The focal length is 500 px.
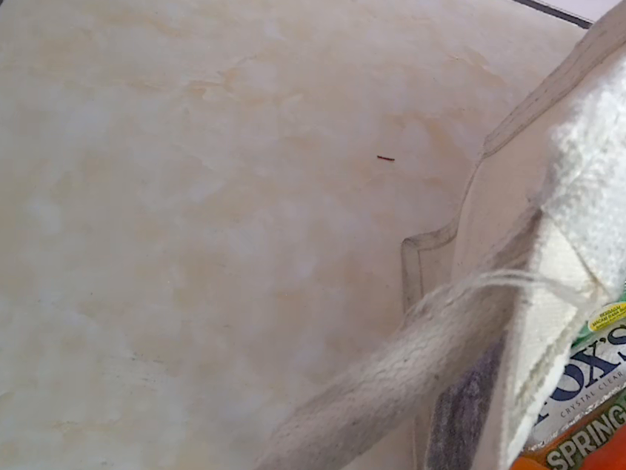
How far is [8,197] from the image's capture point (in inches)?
14.57

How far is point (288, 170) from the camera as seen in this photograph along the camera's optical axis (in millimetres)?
392

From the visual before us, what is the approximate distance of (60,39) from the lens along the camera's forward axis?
425mm

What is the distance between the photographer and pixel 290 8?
461 millimetres

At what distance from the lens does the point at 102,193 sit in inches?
14.74

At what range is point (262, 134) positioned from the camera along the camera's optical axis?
404 mm

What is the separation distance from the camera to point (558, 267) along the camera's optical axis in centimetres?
7.9

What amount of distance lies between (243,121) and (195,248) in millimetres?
101

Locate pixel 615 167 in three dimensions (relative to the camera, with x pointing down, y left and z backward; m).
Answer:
(-0.012, -0.054, -0.079)

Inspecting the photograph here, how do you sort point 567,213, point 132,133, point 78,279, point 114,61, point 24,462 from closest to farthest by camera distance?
point 567,213 < point 24,462 < point 78,279 < point 132,133 < point 114,61

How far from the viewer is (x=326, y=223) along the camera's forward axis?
0.37 m

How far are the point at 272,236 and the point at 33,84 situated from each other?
177mm

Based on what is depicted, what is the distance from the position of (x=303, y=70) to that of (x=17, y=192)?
203 mm

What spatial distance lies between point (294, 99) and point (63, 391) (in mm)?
236

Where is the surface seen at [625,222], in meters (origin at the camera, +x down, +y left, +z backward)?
(-0.003, -0.057, -0.080)

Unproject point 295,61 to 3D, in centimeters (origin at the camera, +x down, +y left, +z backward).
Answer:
(-13.0, 0.7, -43.7)

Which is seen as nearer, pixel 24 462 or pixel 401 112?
pixel 24 462

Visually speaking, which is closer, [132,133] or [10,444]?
[10,444]

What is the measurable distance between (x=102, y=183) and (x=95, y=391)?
12.5 centimetres

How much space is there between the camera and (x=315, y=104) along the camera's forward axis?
420 mm

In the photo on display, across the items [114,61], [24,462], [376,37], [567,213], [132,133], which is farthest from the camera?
[376,37]

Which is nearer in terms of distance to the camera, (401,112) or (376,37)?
(401,112)

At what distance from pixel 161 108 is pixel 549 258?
1.197 feet
